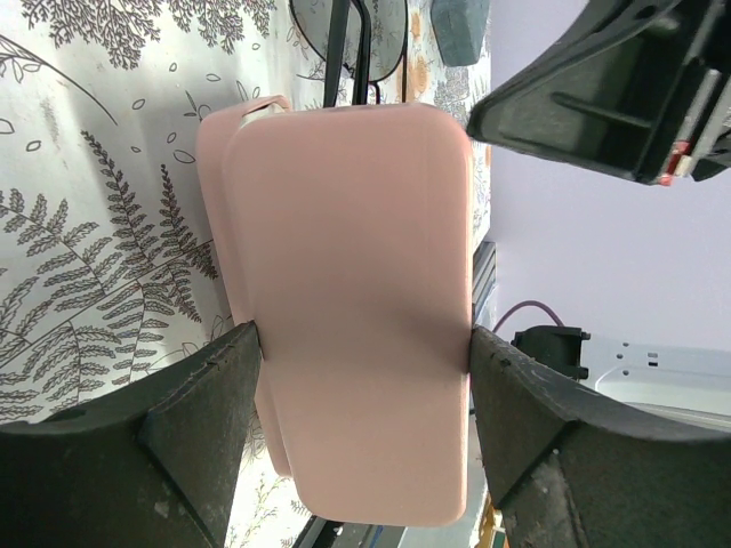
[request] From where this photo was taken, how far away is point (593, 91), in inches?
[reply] It's about 7.5 inches away.
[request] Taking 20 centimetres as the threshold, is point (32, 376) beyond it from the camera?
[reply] no
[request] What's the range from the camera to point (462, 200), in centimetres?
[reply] Roughly 11.9 centimetres from the viewpoint.
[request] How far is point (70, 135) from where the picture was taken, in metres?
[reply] 0.126 metres.
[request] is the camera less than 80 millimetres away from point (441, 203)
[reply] no
